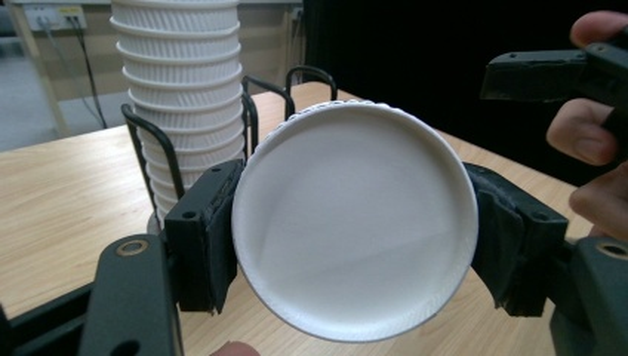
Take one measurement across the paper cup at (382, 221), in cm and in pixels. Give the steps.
Real size ≈ 6.3 cm
Edges: (233, 221), (477, 221)
Apparent size = 477 − 233 = 244 px
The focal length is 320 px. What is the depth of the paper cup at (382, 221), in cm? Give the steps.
Distance from the camera = focal length × real size / apparent size = 320 × 6.3 / 244 = 8.3 cm
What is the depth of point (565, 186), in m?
0.434
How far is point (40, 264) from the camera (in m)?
0.262
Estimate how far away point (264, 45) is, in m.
1.793
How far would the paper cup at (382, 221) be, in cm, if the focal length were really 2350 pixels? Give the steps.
Distance from the camera = focal length × real size / apparent size = 2350 × 6.3 / 244 = 60.7 cm
